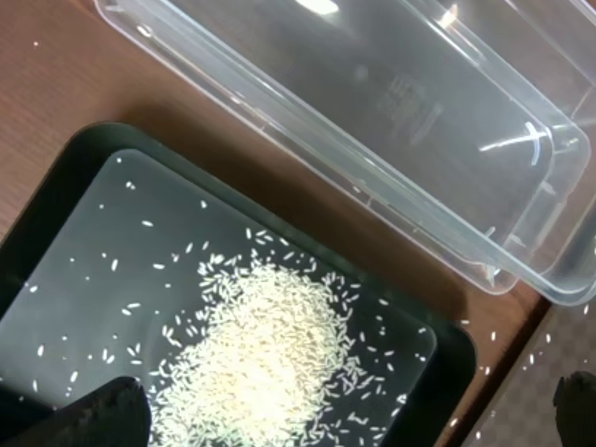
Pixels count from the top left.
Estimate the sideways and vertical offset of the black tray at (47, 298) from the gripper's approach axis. 17.3 centimeters to the left, 8.2 centimeters down
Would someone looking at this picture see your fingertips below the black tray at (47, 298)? yes
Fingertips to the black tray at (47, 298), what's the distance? ~24.7 centimeters
